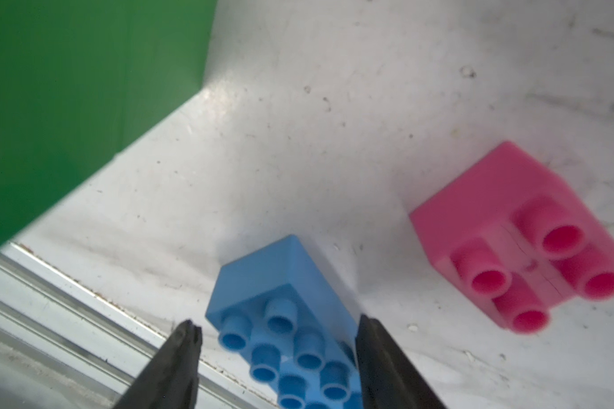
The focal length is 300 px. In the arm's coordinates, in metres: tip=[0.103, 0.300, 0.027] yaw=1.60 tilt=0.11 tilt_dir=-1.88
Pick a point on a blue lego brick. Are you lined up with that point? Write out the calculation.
Blue lego brick: at (279, 317)
Going straight down, the gripper lands at: (280, 337)
Gap right in the image ≈ 0.000 m
Gap up in the image ≈ 0.012 m
Image right, in the arm's axes = (cos(yaw), sin(yaw)) = (cos(1.60), sin(1.60)) = (-0.029, 1.000)
Image up, in the arm's axes = (-sin(yaw), cos(yaw)) = (-1.000, -0.029)
Move = gap right × image right + gap up × image up = 0.000 × (-0.029, 1.000) + 0.012 × (-1.000, -0.029) = (-0.012, 0.000) m
Goal = tip + move = (0.103, 0.300) + (-0.012, 0.000) = (0.091, 0.300) m
Length of the move = √((-0.012)² + 0.000²) = 0.012 m
Lined up (within 0.02 m)? 0.012 < 0.02, so yes
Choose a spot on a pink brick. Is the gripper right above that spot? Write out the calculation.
Pink brick: at (514, 239)
Going straight down, the gripper lands at: (280, 337)
Gap right in the image ≈ 0.054 m
Gap up in the image ≈ 0.042 m
Image right, in the arm's axes = (cos(yaw), sin(yaw)) = (cos(1.60), sin(1.60)) = (-0.029, 1.000)
Image up, in the arm's axes = (-sin(yaw), cos(yaw)) = (-1.000, -0.029)
Move = gap right × image right + gap up × image up = 0.054 × (-0.029, 1.000) + 0.042 × (-1.000, -0.029) = (-0.044, 0.053) m
Goal = tip + move = (0.103, 0.300) + (-0.044, 0.053) = (0.059, 0.353) m
Length of the move = √((-0.044)² + 0.053²) = 0.069 m
Lined up (within 0.02 m)? 0.069 ≥ 0.02, so no
